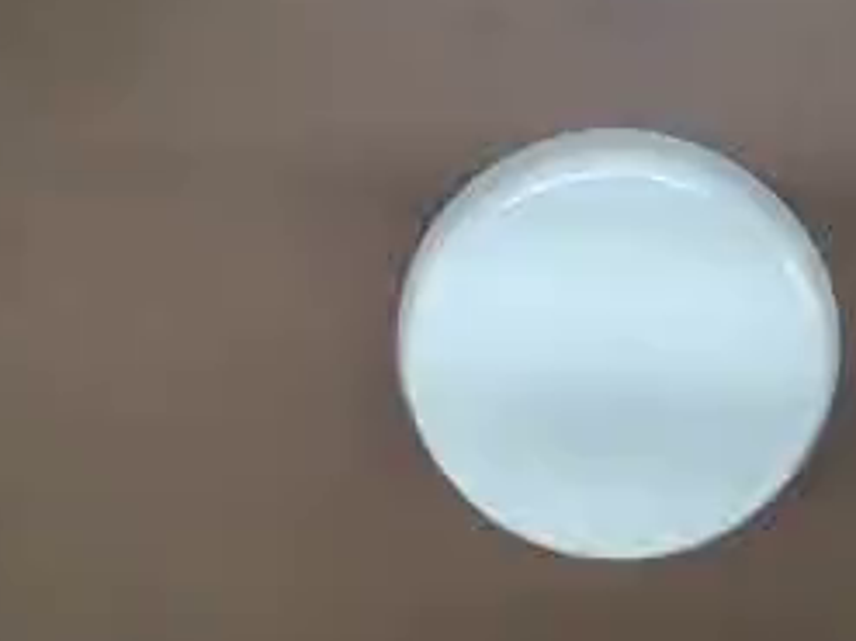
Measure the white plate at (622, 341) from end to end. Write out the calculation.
Actual size ≈ 17.6 cm
Edge pixels: (396, 344), (840, 344)
Apparent size = 840 - 396 = 444 px
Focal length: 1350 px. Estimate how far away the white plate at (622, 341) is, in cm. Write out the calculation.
Distance = focal length * actual size / apparent size = 1350 * 17.6 / 444 = 53.5 cm
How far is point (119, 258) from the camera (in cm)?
57.3
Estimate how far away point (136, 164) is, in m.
0.56
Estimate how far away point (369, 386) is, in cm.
57.4
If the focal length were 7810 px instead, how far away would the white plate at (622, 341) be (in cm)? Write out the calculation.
Distance = focal length * actual size / apparent size = 7810 * 17.6 / 444 = 309.6 cm
